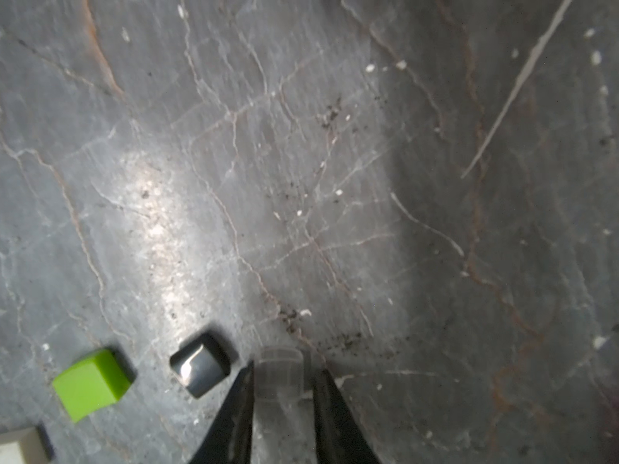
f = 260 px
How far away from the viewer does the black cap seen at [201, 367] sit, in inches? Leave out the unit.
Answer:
3.5
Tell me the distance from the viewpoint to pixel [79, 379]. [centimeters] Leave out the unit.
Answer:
8.3
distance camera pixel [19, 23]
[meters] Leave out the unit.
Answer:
0.074
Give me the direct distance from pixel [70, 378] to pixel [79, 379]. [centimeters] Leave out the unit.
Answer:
0.3
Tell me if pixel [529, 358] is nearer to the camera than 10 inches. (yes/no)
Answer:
yes
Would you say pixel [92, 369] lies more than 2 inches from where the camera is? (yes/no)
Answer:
yes
